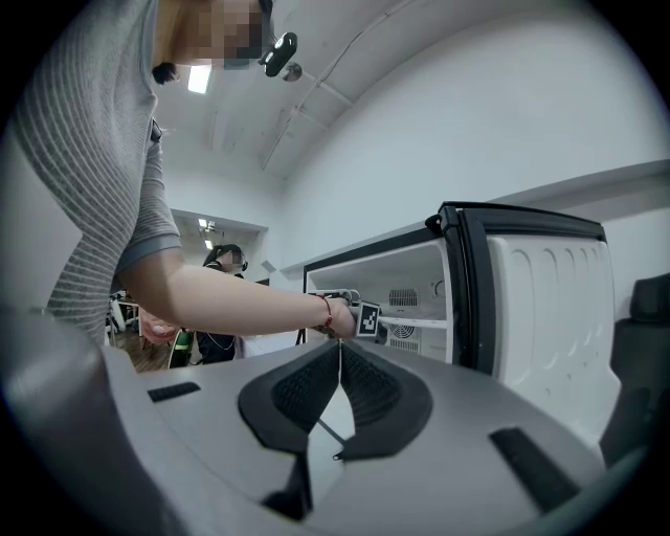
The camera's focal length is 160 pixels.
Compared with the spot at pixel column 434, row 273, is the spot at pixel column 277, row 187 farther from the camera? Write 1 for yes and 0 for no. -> 1
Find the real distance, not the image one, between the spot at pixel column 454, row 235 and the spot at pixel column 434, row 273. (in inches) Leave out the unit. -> 10.1
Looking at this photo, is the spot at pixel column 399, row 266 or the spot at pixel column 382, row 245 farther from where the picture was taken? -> spot at pixel column 399, row 266
